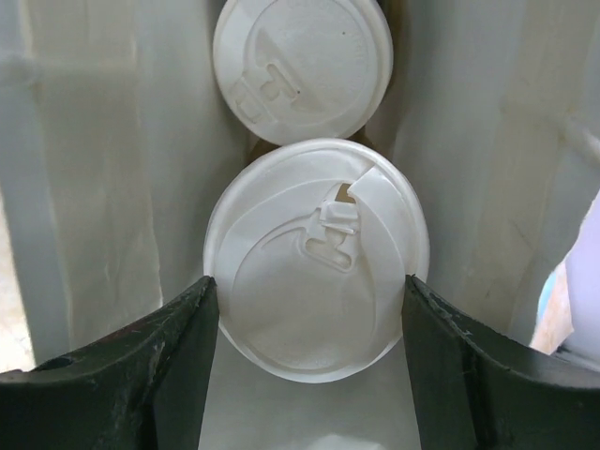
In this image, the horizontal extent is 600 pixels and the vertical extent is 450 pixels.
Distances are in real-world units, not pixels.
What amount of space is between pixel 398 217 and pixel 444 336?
0.06m

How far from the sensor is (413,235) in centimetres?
14.4

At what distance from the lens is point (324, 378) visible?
0.15m

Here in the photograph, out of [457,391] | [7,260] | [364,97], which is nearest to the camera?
[457,391]

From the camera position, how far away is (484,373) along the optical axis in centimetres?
7.1

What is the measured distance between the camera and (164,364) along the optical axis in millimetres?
88

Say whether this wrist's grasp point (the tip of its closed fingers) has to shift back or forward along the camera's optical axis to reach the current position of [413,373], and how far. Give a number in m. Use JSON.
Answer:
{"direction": "back", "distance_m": 0.027}

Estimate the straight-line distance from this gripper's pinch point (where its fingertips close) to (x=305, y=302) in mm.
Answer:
8

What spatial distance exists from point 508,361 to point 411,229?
75 mm

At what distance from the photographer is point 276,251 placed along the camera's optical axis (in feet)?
0.49

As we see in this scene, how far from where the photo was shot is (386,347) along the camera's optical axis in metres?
0.15

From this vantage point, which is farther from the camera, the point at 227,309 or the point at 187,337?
the point at 227,309

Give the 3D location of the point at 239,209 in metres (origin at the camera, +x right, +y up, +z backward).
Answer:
(-0.021, 0.005, -0.145)

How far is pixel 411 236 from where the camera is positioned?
0.472 ft

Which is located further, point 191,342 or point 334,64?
point 334,64

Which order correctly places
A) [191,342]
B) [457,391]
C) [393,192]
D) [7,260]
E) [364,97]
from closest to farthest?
[457,391], [191,342], [393,192], [364,97], [7,260]

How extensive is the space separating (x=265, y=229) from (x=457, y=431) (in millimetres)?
88

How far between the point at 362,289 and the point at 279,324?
0.109 ft

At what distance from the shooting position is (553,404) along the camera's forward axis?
0.163 feet

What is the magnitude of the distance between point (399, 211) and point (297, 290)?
0.05 meters

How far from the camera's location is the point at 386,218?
5.67 inches

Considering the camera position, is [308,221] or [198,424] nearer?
[198,424]

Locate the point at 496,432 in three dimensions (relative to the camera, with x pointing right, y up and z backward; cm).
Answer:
(3.3, -3.5, -6.6)

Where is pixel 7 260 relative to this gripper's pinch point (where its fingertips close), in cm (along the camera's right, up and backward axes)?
(-20.8, -0.3, -14.3)

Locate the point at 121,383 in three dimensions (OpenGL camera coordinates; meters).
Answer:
(-0.030, -0.027, -0.070)

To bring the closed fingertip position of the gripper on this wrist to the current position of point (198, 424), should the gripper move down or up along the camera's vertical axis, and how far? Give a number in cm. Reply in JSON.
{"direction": "down", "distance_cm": 3.3}
